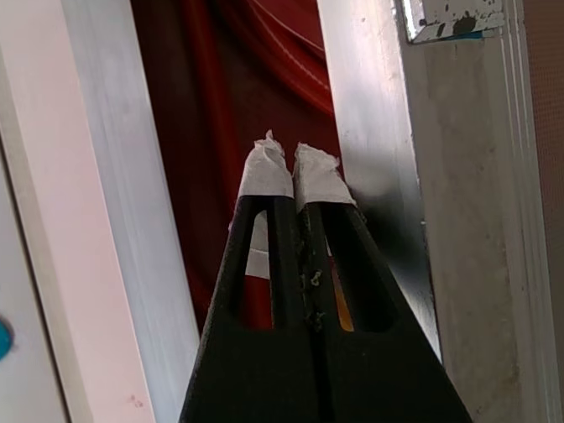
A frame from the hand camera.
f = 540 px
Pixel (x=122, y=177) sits 12 in from the camera.
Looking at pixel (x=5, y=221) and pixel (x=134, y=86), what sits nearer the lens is pixel (x=134, y=86).
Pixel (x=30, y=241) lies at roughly 20 in from the camera.
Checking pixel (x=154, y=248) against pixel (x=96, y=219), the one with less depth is pixel (x=154, y=248).
